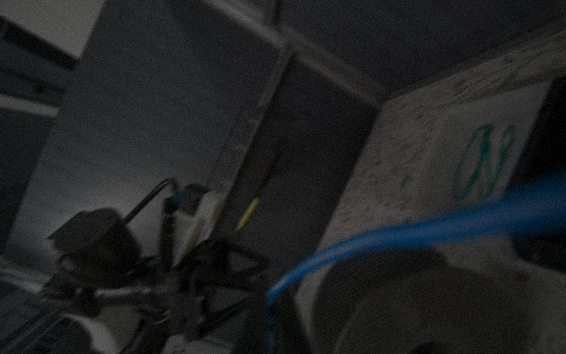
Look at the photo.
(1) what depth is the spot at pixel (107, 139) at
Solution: 63.7 cm
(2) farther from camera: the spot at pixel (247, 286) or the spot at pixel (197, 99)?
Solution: The spot at pixel (197, 99)
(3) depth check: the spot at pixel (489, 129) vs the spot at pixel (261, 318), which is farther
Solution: The spot at pixel (489, 129)
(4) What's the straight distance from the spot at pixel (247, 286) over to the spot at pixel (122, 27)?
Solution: 80.4 cm
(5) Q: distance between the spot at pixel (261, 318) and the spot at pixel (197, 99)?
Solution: 69.9 cm
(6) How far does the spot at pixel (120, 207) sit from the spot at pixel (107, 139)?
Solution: 21.0 cm
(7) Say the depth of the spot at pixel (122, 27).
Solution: 61.9 cm
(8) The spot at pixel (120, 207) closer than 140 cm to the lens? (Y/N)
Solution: Y
